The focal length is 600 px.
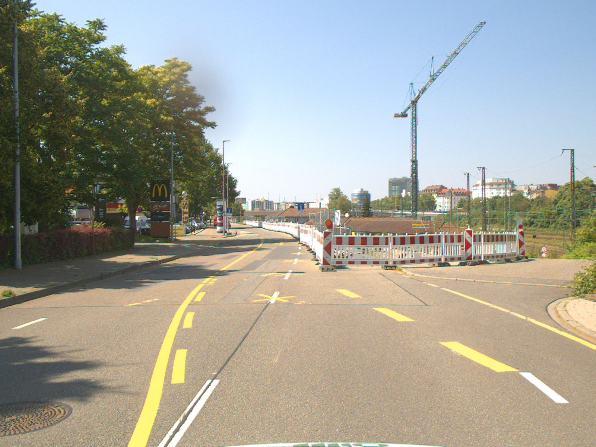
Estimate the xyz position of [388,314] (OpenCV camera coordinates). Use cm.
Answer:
(145, 139, 962)

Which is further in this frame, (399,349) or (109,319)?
(109,319)

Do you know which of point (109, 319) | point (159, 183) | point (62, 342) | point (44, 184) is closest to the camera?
point (62, 342)

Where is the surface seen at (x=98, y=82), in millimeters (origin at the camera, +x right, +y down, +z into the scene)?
(-10621, -7146, 32108)

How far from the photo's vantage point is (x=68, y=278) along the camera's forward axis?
16425 mm

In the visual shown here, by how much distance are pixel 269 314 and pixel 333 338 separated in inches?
85.7

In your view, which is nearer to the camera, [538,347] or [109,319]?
[538,347]

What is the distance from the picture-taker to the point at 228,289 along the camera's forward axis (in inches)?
530

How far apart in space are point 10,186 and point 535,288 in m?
16.8

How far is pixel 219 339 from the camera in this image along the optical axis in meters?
7.63

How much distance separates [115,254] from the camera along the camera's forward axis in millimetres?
28192

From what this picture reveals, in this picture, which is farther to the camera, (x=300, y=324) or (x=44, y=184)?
(x=44, y=184)

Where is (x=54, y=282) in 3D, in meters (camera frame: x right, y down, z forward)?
(-6.05, 1.40, 15.09)

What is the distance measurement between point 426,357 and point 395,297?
535cm

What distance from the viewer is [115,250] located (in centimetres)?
2922

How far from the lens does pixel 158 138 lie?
44281 mm

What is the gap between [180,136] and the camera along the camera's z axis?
150ft

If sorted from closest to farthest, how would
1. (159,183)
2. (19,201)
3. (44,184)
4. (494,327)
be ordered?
(494,327) → (19,201) → (44,184) → (159,183)

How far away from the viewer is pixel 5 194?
724 inches

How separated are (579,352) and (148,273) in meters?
14.5

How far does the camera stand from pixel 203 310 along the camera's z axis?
10400 millimetres

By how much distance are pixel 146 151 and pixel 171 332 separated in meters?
36.9

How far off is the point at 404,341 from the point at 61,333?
4751 mm
